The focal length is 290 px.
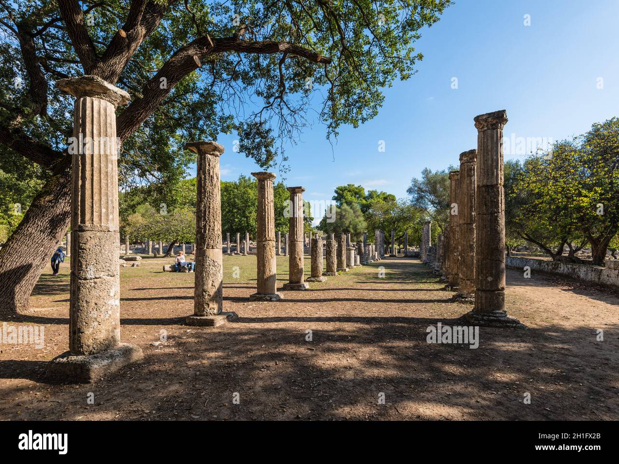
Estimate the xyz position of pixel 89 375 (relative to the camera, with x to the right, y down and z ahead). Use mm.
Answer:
(-2871, 1865, 3790)

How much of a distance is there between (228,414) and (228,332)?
309 centimetres

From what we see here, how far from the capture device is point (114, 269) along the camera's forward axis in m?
4.37

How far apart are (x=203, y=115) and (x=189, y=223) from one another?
23316 millimetres

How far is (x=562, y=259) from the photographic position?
60.8 feet

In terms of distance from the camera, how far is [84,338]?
4003mm

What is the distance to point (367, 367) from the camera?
4.25m

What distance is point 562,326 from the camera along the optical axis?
6.47m

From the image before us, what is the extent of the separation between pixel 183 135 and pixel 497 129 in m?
9.89

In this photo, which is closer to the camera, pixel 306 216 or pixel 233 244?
pixel 233 244

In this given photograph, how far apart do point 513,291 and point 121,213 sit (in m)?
34.0

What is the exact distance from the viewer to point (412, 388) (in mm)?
3611

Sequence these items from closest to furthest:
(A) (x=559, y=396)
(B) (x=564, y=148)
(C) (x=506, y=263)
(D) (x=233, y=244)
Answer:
(A) (x=559, y=396), (B) (x=564, y=148), (C) (x=506, y=263), (D) (x=233, y=244)

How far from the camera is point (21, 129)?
7.38m

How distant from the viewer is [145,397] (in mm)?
3392

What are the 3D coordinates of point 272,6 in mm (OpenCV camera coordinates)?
(-1097, -6677, 8603)

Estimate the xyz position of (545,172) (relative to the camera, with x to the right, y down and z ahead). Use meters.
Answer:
(12.30, -3.09, 15.21)

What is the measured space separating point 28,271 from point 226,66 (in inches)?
332

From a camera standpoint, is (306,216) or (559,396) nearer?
(559,396)

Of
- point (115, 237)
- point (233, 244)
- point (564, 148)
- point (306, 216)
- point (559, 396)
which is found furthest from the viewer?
point (306, 216)

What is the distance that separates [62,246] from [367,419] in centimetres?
3928

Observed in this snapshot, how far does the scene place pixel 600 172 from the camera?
13.3 metres

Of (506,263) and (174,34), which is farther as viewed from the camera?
(506,263)
